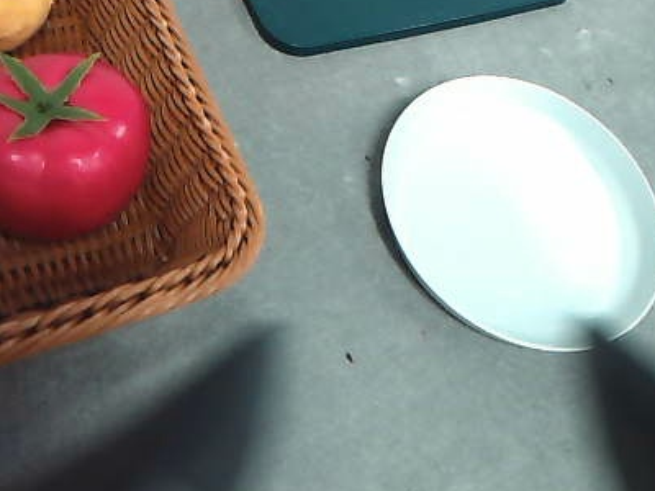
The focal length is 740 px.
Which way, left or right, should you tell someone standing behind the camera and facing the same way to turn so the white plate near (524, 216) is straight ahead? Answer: right
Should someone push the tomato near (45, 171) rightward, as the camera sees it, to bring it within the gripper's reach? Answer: yes
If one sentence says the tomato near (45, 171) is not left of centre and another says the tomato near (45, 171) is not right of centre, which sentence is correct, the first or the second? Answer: the second
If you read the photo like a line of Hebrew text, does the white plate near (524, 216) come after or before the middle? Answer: before
